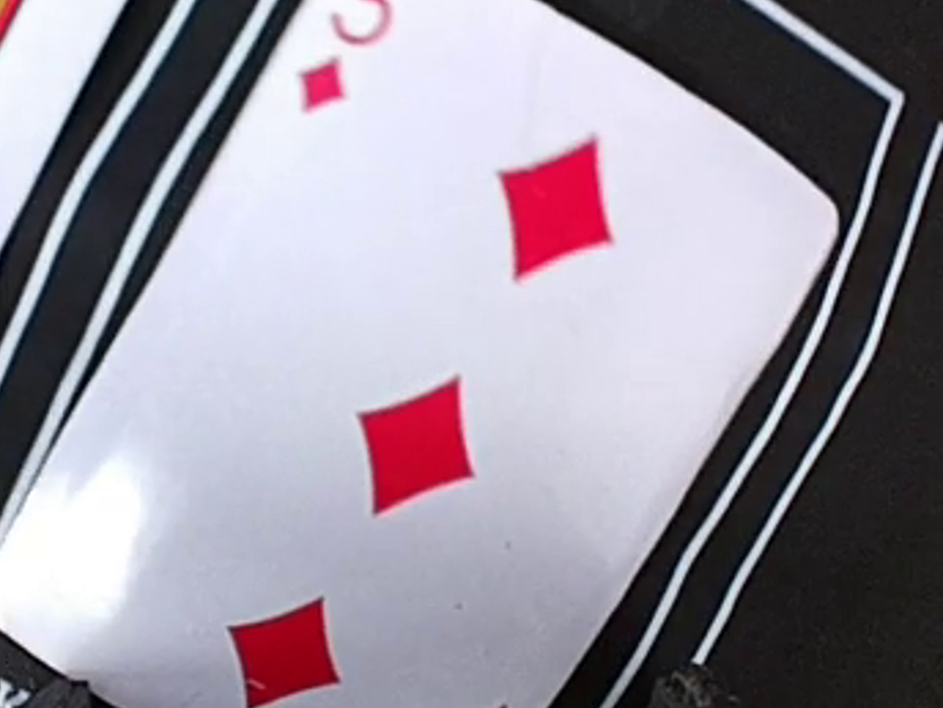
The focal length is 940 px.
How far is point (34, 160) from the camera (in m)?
0.09
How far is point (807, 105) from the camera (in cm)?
9.5
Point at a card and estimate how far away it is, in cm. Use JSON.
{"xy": [481, 275], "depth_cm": 9.3}
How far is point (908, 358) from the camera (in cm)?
9.6
